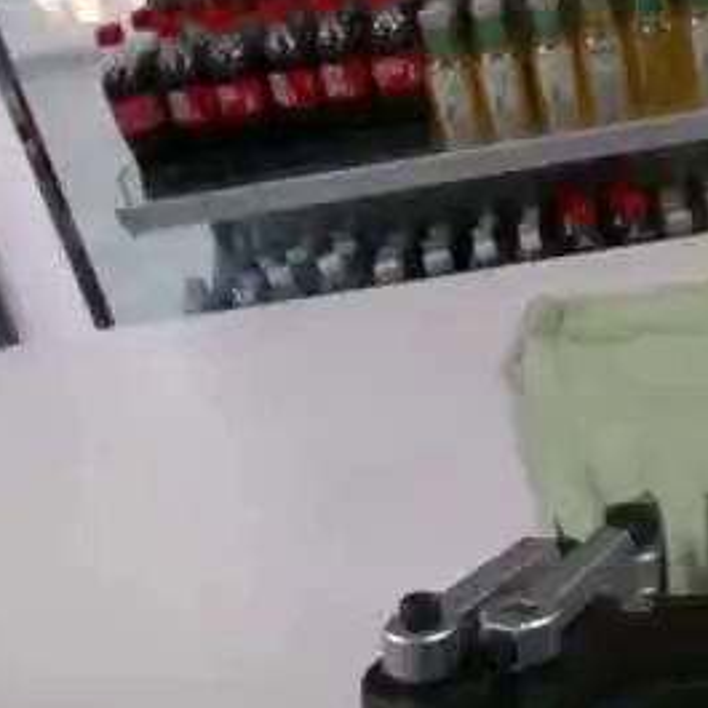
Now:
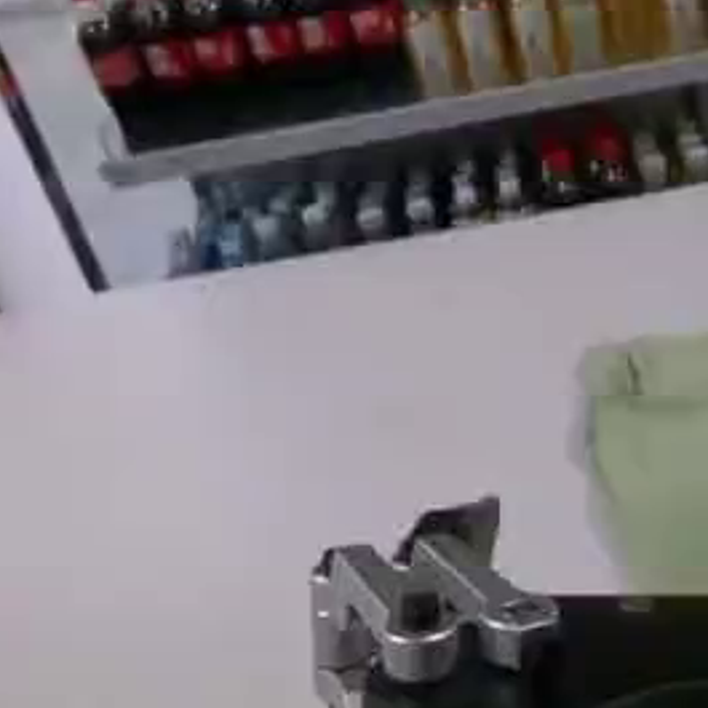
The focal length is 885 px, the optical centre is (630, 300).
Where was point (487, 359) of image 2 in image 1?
[464, 421]
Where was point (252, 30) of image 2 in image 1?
[274, 77]
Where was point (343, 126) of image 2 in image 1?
[361, 175]
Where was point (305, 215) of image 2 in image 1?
[323, 264]
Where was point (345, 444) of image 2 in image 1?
[293, 516]
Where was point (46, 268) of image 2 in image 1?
[70, 314]
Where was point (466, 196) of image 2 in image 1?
[486, 248]
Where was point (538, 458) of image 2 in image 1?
[506, 540]
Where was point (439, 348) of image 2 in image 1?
[414, 407]
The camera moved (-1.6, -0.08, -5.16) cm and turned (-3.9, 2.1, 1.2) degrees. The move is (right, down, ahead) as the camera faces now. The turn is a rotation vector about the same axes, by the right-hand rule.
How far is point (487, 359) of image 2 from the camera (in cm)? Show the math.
Match in image 1: (464, 421)
Lens distortion: small
With the camera's turn undone = (464, 421) rotated by (3.9, -2.1, -1.2) degrees = (433, 365)
Shift in x = 433 - 487 = -54 px
Pixels from centre = 433 - 630 = -197 px
Depth = (focal length · move right - pixels from centre · move ahead) / shift = (885 · (-1.6) - (-197) · (-5.16)) / (-54) = (-1416 - 1016.52) / (-54) = -2432.52 / (-54) = 45.0 cm
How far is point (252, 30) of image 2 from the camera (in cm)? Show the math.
Match in image 1: (274, 77)
Lens distortion: small
With the camera's turn undone = (274, 77) rotated by (3.9, -2.1, -1.2) degrees = (223, 16)
Shift in x = 223 - 252 = -29 px
Pixels from centre = 223 - 630 = -407 px
Depth = (focal length · move right - pixels from centre · move ahead) / shift = (885 · (-1.6) - (-407) · (-5.16)) / (-29) = (-1416 - 2100.12) / (-29) = -3516.12 / (-29) = 121.2 cm
